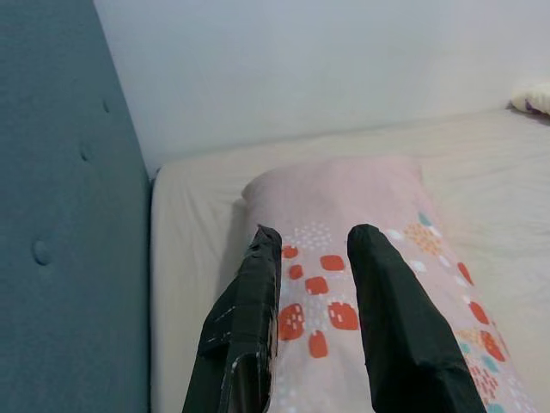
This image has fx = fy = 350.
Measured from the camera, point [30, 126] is 33.8 centimeters away.
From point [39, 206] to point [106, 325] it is 17.5 centimeters.
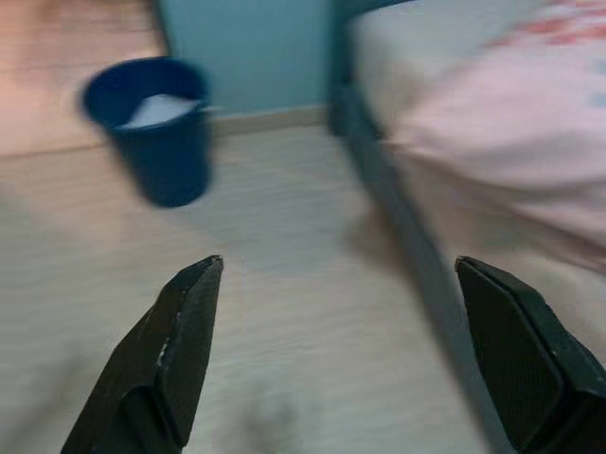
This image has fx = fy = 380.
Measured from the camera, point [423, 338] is 81.2 centimeters away.
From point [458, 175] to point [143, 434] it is 44.6 centimeters.
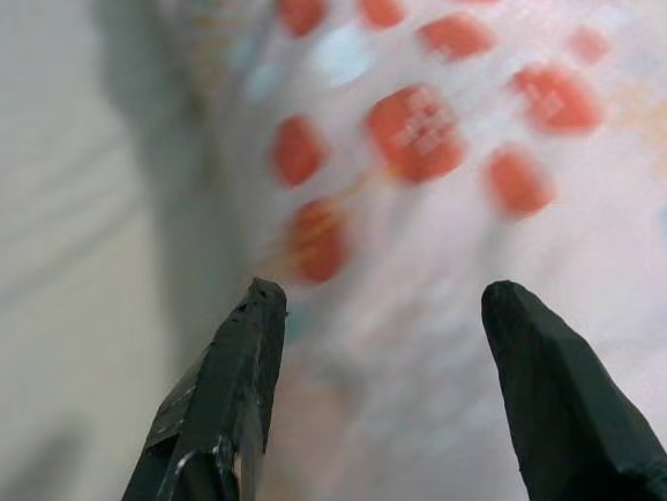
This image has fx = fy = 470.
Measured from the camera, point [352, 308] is 15.6 centimeters away.
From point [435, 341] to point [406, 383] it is 1.7 centimeters.
